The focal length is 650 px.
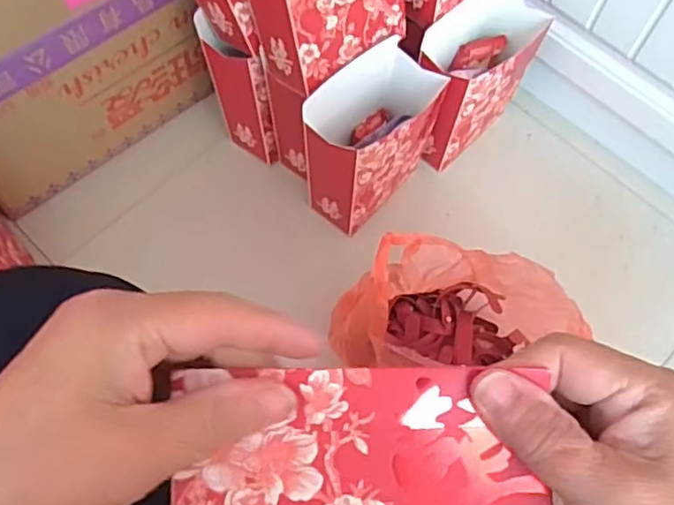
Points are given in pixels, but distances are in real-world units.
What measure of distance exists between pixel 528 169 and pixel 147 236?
516 mm

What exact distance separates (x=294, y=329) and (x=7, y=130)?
0.58 metres

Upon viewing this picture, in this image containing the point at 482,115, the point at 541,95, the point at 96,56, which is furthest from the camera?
the point at 541,95

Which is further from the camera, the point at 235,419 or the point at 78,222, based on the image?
the point at 78,222

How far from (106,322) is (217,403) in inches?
1.81

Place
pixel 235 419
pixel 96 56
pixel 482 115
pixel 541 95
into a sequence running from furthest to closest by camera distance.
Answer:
pixel 541 95 → pixel 482 115 → pixel 96 56 → pixel 235 419

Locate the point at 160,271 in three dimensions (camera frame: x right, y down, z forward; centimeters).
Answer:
(-22.8, 2.5, 83.7)

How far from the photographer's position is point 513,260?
0.63 metres

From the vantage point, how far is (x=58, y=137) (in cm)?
75.3

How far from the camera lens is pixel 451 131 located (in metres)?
0.79

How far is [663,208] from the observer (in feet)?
2.87

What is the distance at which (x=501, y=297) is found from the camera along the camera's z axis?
2.380ft

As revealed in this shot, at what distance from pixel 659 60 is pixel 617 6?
0.07 metres

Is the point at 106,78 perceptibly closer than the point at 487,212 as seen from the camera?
Yes

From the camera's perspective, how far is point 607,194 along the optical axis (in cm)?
85.2

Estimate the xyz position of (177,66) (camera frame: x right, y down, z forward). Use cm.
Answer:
(-19.6, -22.9, 80.4)

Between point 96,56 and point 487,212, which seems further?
point 487,212

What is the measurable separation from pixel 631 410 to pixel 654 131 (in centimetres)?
65.2

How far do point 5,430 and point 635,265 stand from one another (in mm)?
792

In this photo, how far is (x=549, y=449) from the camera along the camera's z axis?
214mm

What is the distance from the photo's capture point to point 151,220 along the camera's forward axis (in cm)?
85.3

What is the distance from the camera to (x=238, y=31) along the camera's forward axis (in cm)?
67.1

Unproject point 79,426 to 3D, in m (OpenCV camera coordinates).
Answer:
(-0.078, 0.053, 0.196)
